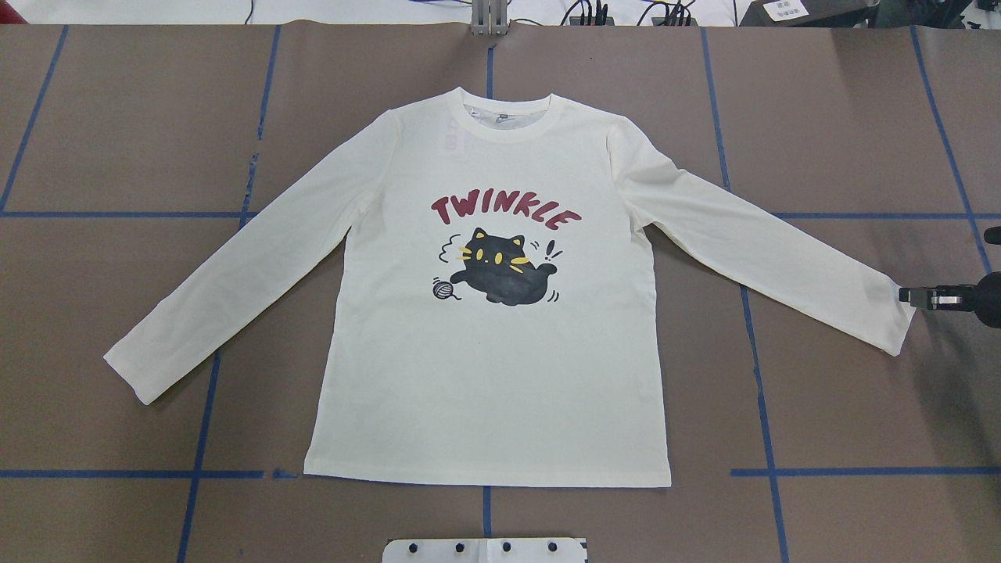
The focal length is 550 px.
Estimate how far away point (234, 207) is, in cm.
89.8
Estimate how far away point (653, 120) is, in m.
0.972
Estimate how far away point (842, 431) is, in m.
0.787
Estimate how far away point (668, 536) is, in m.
0.732
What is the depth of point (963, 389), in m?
0.804
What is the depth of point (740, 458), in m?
0.766
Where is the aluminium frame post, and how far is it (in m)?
(489, 17), 0.990 m
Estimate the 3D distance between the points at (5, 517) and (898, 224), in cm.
138.2
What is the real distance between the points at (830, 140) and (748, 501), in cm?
63.3
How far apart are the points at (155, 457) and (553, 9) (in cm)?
111.8
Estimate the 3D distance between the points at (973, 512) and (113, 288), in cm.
129.2
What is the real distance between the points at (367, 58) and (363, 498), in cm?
76.5
